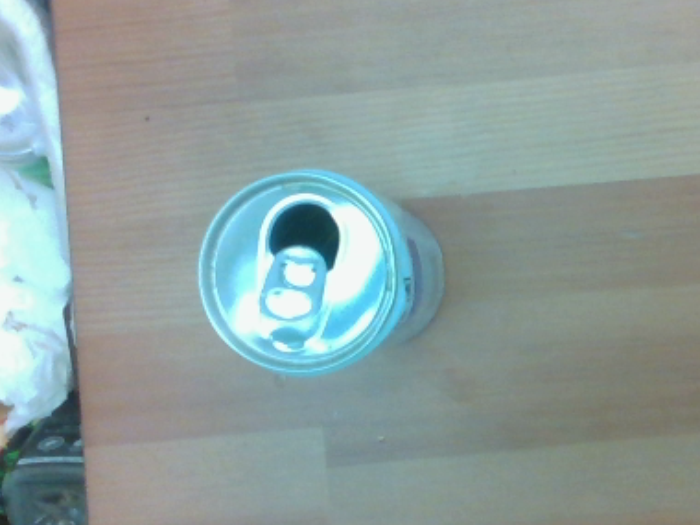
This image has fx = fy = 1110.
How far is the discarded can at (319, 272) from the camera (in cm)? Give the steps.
Physical size ≈ 5.5 cm
Edge pixels: (276, 175), (357, 357)
Size in pixels = √((357 - 276)² + (357 - 175)²) = 199 px
Depth = focal length · physical size / size in pixels = 1110 · 5.5 / 199 = 30.7 cm
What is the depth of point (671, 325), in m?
0.438
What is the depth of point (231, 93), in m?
0.444
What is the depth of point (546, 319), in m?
0.439
